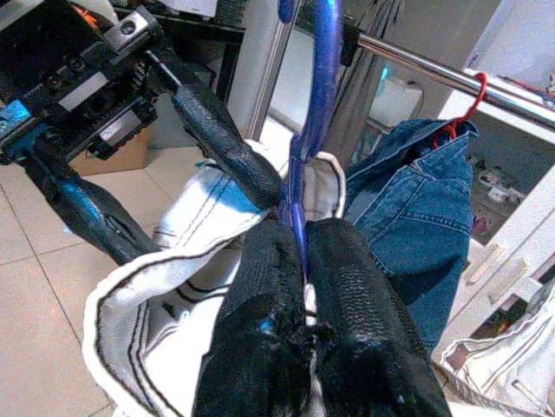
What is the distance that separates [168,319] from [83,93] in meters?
0.093

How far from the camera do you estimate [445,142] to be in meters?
0.467

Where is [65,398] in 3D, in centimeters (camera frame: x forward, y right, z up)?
(79.2, -47.7, -44.1)

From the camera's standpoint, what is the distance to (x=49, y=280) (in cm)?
100.5

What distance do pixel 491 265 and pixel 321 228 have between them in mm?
952

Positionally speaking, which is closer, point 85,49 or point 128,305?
point 128,305

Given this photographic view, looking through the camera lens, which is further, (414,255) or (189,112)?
(414,255)

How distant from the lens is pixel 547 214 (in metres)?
0.796

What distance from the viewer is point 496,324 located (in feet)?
2.963

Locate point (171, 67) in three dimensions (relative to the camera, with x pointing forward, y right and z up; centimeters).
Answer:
(14.0, -4.2, 5.5)

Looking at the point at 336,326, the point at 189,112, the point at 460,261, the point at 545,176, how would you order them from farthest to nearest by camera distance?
the point at 545,176
the point at 460,261
the point at 189,112
the point at 336,326

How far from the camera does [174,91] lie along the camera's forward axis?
137 mm

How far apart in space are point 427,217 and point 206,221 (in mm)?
314

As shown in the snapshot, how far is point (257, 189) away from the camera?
122 mm

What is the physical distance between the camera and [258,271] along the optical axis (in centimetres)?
6.9

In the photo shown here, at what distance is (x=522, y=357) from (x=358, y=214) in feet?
0.875

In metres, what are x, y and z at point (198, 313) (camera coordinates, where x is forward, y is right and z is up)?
(0.125, -0.028, -0.039)

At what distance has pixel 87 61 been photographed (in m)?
0.135

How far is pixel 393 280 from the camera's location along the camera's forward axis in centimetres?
42.3

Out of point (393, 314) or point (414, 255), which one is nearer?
point (393, 314)

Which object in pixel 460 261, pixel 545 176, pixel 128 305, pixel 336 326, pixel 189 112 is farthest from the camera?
pixel 545 176

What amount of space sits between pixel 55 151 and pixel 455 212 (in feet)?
1.198
